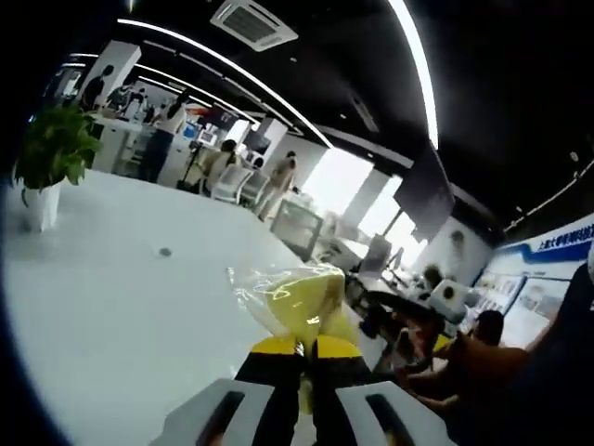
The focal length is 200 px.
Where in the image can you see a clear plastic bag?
(299, 302)

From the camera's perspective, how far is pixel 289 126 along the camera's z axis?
16.328 ft

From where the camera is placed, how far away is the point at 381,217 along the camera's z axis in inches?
156.85

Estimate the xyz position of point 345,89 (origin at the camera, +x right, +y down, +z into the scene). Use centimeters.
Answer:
(57.3, -222.4, 223.8)

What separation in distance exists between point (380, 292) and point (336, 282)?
246 mm

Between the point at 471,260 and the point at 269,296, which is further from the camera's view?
the point at 471,260

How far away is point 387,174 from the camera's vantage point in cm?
399.4

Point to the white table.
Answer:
[121,316]

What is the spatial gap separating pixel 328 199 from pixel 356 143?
4.919 feet

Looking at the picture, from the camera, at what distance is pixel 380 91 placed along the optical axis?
194.0cm

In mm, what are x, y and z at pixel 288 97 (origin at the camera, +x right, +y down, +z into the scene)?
(-397, -3033, 3353)

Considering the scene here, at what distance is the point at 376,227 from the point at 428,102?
303.2cm

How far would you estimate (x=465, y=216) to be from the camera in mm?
2879

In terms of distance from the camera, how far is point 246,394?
5.0 centimetres

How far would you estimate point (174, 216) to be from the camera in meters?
0.61

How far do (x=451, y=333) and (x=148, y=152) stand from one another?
2.91 metres

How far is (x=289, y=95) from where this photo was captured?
10.691 ft

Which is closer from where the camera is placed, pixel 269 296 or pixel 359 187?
pixel 269 296

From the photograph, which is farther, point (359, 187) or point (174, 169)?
point (359, 187)
